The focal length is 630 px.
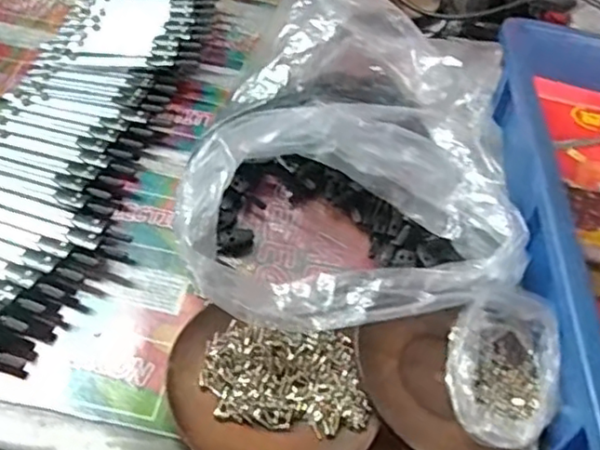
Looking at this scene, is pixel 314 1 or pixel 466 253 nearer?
pixel 466 253

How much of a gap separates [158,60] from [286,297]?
0.798ft

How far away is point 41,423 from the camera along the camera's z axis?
32.7cm

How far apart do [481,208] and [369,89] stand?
17.3cm

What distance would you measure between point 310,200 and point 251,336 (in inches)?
5.02

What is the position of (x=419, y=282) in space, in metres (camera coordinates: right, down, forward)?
(0.071, 0.034, 0.383)

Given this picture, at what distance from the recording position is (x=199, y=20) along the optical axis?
0.547 metres

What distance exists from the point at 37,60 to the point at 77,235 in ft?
0.656

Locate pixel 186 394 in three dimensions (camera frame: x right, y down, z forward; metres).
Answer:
(-0.060, 0.090, 0.337)

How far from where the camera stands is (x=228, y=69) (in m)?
0.565

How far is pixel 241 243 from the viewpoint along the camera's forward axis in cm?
42.2

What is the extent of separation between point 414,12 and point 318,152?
0.252m

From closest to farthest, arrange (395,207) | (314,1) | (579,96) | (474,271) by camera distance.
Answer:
(474,271)
(395,207)
(314,1)
(579,96)

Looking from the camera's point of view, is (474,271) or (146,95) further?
(146,95)

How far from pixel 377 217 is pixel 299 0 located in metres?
0.194

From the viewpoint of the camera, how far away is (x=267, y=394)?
35.1cm

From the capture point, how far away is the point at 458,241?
0.411m

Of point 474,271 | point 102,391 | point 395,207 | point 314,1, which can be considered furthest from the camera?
point 314,1

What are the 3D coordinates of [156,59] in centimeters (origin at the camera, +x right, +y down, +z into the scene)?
(-11.6, -13.4, 50.1)

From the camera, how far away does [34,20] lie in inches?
22.03

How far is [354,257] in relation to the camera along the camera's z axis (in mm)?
436

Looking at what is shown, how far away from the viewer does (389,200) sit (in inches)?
17.99

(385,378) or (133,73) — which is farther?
(133,73)
